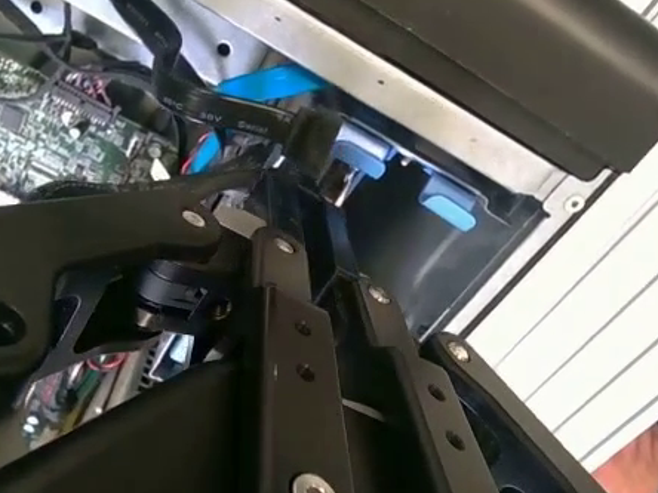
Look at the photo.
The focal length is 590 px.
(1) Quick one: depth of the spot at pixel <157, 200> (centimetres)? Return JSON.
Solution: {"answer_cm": 10.8}
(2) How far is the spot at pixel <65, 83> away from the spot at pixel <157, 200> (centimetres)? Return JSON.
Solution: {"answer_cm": 20.6}
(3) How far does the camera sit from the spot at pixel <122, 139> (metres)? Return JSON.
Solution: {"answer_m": 0.296}
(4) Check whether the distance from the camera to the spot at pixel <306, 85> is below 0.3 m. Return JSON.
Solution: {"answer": true}
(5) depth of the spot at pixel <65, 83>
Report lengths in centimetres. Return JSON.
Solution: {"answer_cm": 27.6}
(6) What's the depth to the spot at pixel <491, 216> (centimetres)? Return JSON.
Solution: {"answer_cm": 17.6}
